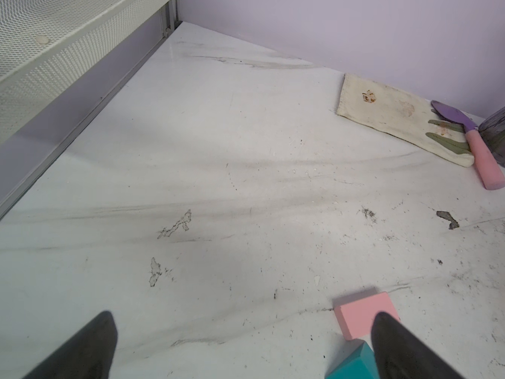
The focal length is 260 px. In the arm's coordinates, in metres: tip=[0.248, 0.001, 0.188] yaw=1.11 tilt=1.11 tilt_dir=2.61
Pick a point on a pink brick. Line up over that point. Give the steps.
Pink brick: at (354, 314)
Going straight down, the gripper lands at: (217, 364)
Gap right in the picture ≈ 0.136 m
Gap up in the picture ≈ 0.039 m
Picture right, in the arm's axes = (cos(yaw), sin(yaw)) = (cos(1.11), sin(1.11)) = (0.445, 0.896)
Picture up, in the arm's axes = (-sin(yaw), cos(yaw)) = (-0.896, 0.445)
Move = gap right * picture right + gap up * picture up = 0.136 * (0.445, 0.896) + 0.039 * (-0.896, 0.445) = (0.026, 0.139) m
Goal = tip + move = (0.248, 0.001) + (0.026, 0.139) = (0.274, 0.140) m
Distance to move = sqrt(0.026^2 + 0.139^2) = 0.141 m
Lined up to begin with (within 0.02 m)? 0.141 >= 0.02, so no
